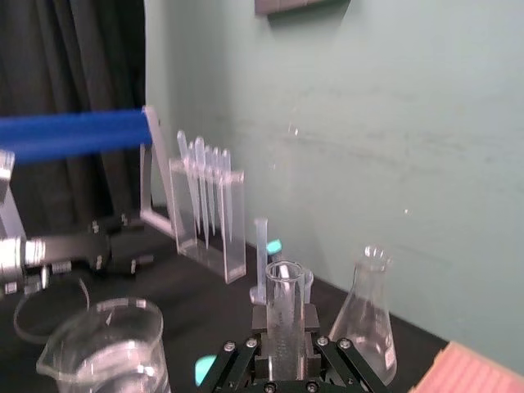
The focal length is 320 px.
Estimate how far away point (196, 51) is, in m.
1.080
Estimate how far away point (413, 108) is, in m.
0.620
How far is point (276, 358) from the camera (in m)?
0.145
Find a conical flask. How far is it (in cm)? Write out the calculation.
Position in the image: (363, 321)
Edge pixels: (337, 317), (389, 314)
Span in pixels = sqrt((389 - 337)**2 + (317 - 314)**2) = 52 px
Real span ~ 5.8 cm
Depth = focal length * real span / span in pixels = 320 * 5.8 / 52 = 35.7 cm
